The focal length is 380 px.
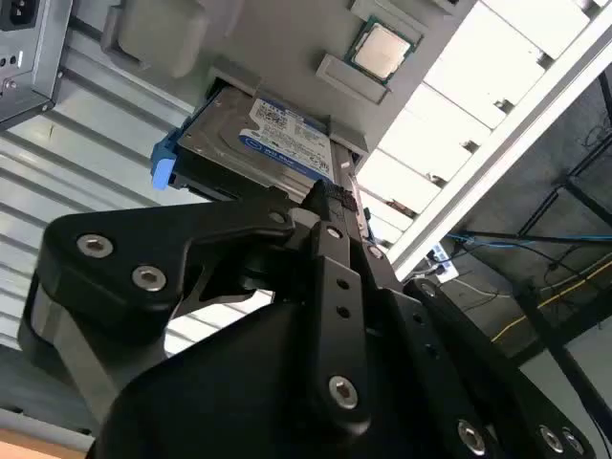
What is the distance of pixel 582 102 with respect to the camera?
110.4cm

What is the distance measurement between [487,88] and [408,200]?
4.43 inches

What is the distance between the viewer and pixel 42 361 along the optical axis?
0.079 m

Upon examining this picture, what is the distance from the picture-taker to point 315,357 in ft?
0.223

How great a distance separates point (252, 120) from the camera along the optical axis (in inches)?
9.00

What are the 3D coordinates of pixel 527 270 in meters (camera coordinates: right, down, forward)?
(0.832, 0.158, 1.404)

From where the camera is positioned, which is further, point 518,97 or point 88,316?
point 518,97

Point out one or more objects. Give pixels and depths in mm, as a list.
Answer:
- disk (277, 144): 218 mm

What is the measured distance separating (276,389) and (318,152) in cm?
19.2

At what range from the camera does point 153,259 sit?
7.6cm

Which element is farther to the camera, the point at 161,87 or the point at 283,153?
the point at 161,87

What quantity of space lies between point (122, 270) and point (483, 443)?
72mm

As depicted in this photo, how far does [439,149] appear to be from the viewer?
327 mm

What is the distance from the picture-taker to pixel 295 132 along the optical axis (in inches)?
9.87

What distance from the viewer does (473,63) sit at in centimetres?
28.9

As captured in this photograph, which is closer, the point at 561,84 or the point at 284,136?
the point at 284,136

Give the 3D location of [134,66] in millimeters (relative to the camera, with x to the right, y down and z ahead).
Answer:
(-129, -123, 286)

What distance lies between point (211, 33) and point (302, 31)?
66 mm
